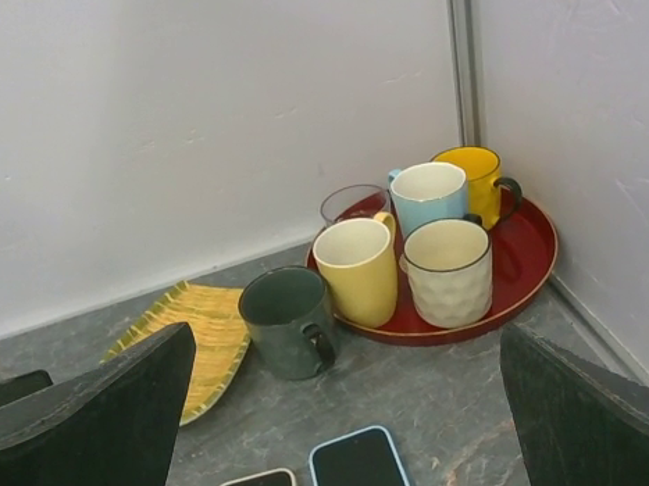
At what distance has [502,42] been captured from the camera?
60.9cm

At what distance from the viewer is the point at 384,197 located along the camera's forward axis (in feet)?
2.47

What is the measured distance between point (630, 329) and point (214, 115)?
52.7cm

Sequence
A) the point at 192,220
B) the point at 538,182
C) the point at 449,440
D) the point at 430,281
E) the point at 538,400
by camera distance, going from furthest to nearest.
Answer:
1. the point at 192,220
2. the point at 538,182
3. the point at 430,281
4. the point at 449,440
5. the point at 538,400

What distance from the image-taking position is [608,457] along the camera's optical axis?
0.09 metres

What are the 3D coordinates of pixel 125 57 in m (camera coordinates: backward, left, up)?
(-0.632, 0.225, 0.210)

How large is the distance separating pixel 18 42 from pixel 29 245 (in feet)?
0.84

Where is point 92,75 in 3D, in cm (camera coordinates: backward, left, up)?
(-63.4, 26.3, 19.0)

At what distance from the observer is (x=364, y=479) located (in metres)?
0.44

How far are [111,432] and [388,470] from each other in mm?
388

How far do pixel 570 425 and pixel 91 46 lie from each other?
0.65 meters

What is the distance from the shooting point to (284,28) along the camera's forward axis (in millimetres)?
648

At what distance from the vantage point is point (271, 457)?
19.50 inches

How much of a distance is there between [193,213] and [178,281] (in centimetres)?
9.7

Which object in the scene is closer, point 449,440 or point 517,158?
point 449,440

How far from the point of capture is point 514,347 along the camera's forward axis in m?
0.13

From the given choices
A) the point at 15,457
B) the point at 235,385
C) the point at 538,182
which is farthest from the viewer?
the point at 538,182

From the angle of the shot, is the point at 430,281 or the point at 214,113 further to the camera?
the point at 214,113

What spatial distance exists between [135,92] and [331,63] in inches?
9.32

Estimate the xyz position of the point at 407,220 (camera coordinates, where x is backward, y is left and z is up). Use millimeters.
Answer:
(-593, -92, 25)

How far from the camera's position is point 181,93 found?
66.4 cm

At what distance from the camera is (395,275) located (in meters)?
0.56

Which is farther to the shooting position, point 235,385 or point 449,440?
point 235,385
